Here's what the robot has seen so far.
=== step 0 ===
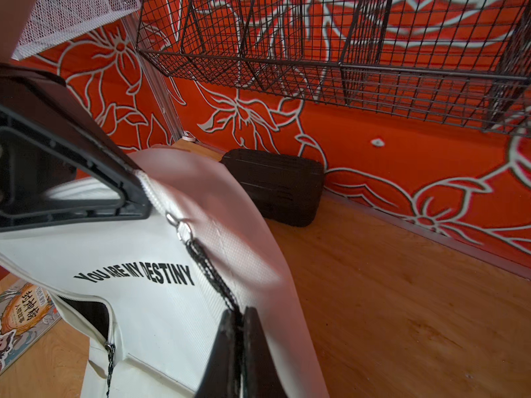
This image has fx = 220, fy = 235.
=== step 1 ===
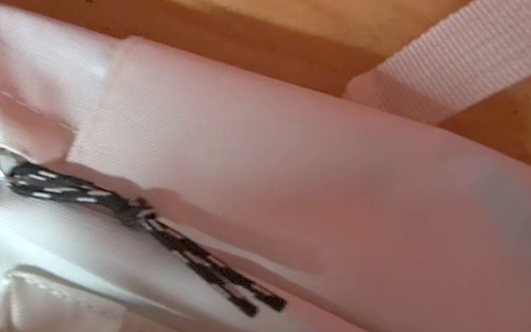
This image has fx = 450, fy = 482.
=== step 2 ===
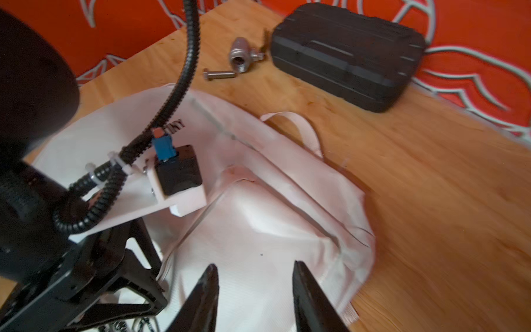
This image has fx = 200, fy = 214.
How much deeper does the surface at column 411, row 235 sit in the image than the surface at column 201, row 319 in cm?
19.9 cm more distance.

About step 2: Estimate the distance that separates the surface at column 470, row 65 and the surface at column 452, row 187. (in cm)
About 19.1 cm.

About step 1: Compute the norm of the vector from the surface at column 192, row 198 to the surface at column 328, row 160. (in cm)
Roughly 4.0 cm.

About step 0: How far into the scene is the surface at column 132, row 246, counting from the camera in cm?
The camera is 13.6 cm from the surface at column 132, row 246.

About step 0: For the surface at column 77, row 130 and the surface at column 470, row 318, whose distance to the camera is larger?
The surface at column 470, row 318 is the farther one.

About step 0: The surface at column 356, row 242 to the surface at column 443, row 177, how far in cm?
About 16.7 cm, straight-line.

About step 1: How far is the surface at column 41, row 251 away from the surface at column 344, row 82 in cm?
I get 12.4 cm.

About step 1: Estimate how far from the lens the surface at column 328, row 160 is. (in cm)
About 14.1 cm from the camera.

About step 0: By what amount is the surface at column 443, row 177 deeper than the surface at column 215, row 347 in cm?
Around 32.4 cm deeper.

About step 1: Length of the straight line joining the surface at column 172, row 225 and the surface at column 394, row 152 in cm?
Best guess: 6.6 cm.

